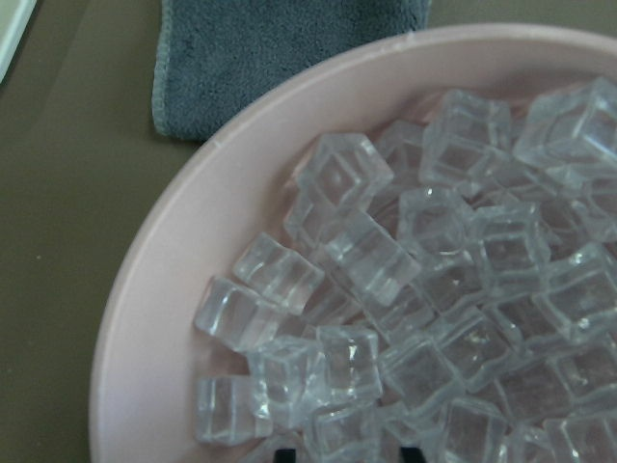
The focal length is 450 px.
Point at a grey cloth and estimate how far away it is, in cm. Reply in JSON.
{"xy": [226, 52], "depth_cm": 20.9}
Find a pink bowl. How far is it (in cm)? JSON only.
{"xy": [224, 198], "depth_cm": 15.8}
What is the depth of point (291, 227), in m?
0.177
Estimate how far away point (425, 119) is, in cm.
16.8
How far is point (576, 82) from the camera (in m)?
0.139
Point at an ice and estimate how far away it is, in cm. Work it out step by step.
Location: (226, 420)
Edges: (234, 376), (234, 444)
Size in pixels = 444 − 376 = 68 px
Actual size ≈ 2.5 cm
Depth = focal length × actual size / size in pixels = 450 × 2.5 / 68 = 16.5 cm
